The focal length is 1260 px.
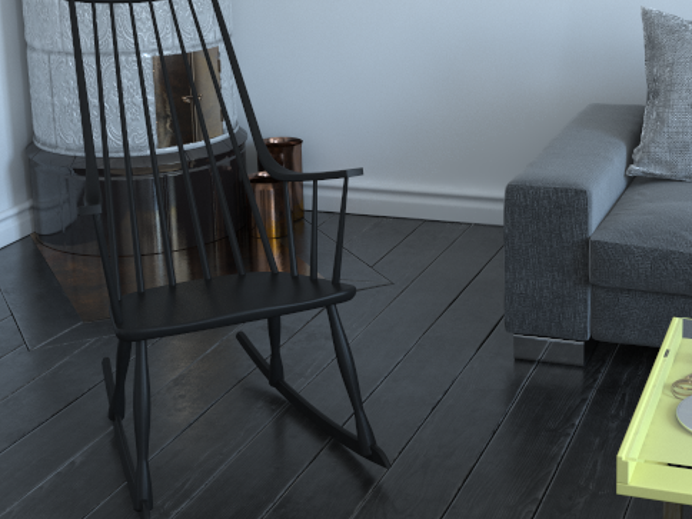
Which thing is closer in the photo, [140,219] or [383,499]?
[383,499]

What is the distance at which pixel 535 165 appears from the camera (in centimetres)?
329

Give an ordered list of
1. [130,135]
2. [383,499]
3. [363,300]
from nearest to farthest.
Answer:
[383,499] < [363,300] < [130,135]

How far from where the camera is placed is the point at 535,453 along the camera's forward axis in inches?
111

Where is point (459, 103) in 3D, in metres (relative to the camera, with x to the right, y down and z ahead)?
(0.40, -0.54, 4.37)

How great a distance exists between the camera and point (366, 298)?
381 cm

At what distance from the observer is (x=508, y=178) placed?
438 cm

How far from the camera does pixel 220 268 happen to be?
411cm

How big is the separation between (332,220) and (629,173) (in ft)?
4.48

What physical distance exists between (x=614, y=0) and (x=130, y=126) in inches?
64.7

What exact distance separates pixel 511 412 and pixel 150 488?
0.89 meters

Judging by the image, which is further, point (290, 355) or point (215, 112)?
point (215, 112)

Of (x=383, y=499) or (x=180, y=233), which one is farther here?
(x=180, y=233)

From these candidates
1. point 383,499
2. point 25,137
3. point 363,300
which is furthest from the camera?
point 25,137

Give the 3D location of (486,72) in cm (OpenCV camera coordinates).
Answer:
(49, -65, 429)

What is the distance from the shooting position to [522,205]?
3159 millimetres

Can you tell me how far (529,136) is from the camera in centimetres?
430

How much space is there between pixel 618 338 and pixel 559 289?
189 millimetres

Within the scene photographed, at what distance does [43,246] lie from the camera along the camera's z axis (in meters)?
4.40

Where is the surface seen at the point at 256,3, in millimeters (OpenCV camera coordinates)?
(-328, -932, 4546)

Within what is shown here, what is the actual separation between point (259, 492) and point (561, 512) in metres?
0.63

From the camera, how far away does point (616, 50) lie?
4.09 metres

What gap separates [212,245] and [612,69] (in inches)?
58.2
